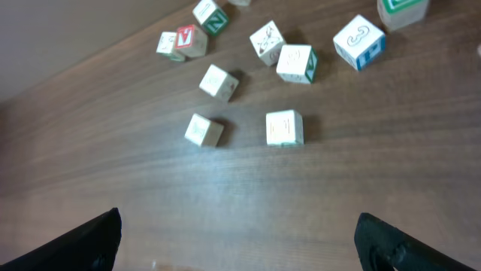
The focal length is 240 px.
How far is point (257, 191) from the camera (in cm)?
27.0
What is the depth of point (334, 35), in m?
0.253
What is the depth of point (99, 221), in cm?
8.2
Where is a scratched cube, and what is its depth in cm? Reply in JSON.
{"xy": [359, 41], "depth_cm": 21.0}
